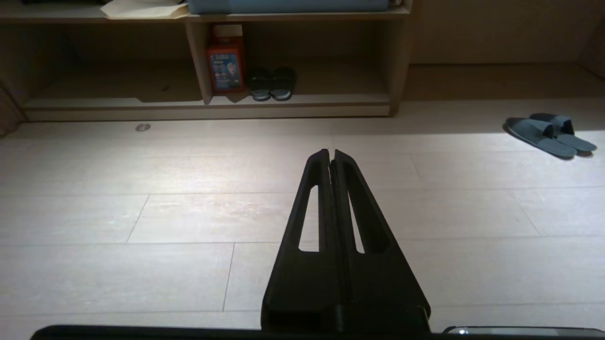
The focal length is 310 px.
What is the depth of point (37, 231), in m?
0.914
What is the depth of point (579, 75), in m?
1.639
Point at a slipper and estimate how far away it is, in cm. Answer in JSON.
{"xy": [559, 121], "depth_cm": 122.4}
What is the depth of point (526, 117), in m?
1.360
